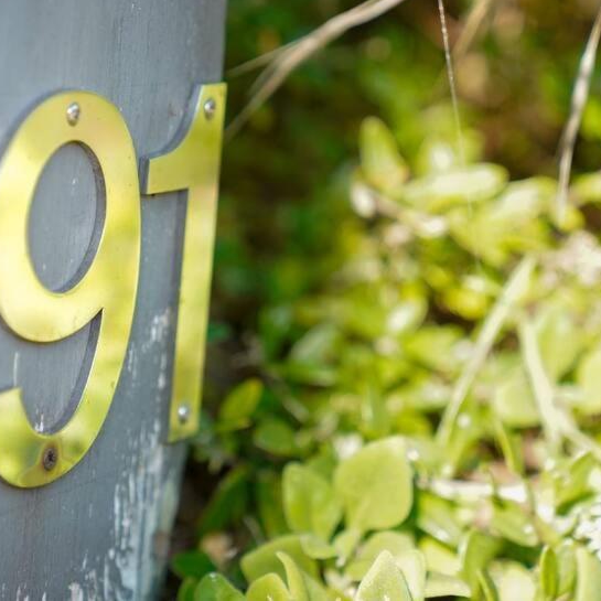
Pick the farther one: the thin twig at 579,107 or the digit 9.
thin twig
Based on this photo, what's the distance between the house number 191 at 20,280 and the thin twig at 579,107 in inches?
8.4
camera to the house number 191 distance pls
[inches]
17.8
